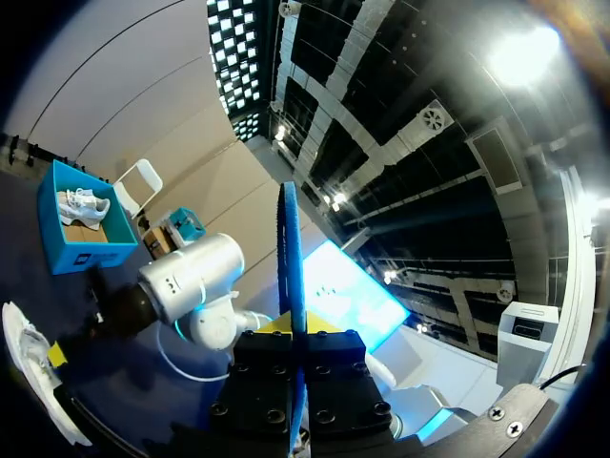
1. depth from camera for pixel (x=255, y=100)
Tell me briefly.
That's 19 feet.
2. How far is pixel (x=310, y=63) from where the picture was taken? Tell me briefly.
The depth is 13 feet.
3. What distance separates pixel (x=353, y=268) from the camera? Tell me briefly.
That's 6 feet.
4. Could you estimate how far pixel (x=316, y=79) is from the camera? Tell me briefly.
Its depth is about 14 feet.
